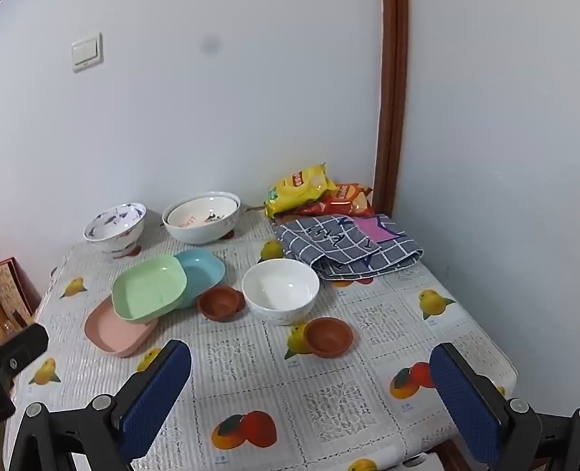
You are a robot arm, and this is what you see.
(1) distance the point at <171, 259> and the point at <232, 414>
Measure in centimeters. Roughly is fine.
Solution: About 30 centimeters, straight-line.
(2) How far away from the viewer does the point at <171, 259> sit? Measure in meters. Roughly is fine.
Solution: It's roughly 0.49 meters from the lens.
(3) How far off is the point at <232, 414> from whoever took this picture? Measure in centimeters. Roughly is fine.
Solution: Approximately 30 centimeters.
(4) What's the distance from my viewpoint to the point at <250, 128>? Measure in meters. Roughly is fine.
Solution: Approximately 0.69 meters.
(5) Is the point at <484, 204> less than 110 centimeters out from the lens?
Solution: Yes
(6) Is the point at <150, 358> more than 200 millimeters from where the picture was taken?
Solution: Yes
